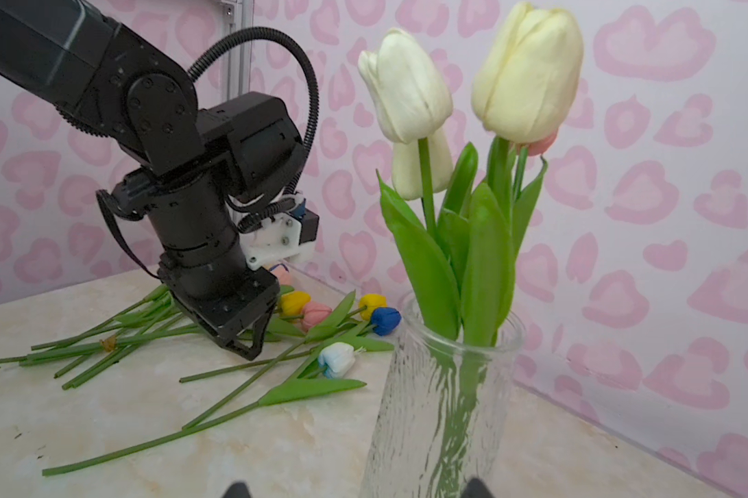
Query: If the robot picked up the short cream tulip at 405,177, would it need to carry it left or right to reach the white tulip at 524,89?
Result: Right.
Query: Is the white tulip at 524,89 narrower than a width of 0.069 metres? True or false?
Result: True.
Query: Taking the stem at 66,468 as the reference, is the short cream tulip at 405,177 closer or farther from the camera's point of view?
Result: Closer.
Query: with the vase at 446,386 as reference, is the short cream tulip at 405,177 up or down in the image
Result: Up.
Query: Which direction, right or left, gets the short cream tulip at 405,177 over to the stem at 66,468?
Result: Left.
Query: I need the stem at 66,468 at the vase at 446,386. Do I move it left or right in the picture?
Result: Right.
